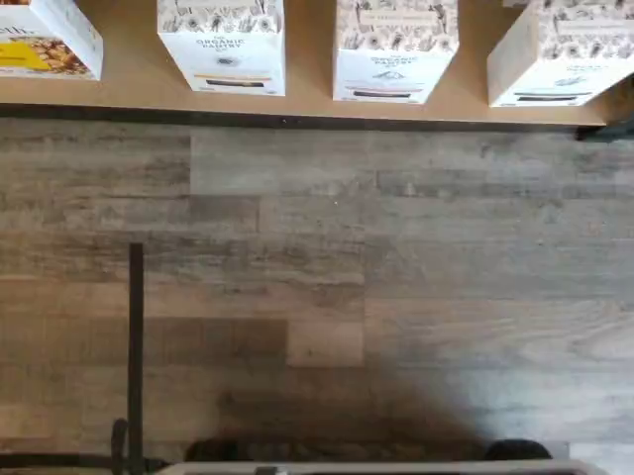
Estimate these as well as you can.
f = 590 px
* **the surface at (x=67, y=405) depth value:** 32.2 inches
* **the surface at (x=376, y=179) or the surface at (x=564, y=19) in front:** the surface at (x=564, y=19)
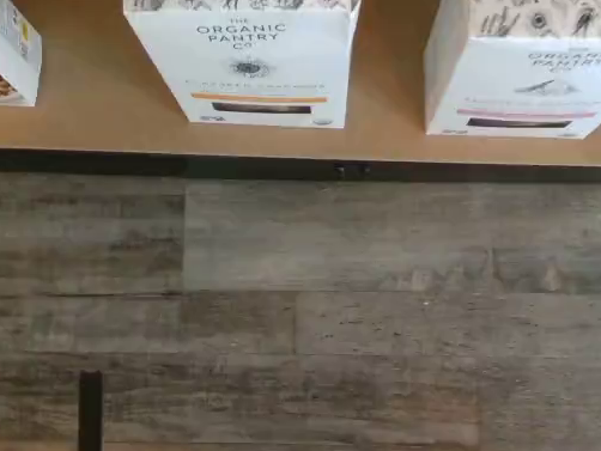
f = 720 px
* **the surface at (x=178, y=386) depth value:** 23.5 inches
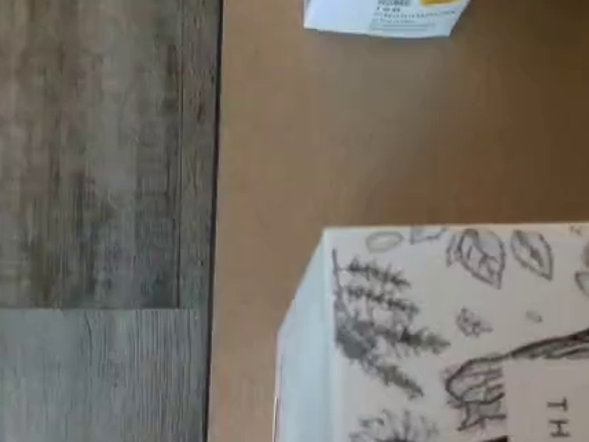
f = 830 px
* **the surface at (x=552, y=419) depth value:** 4.6 inches
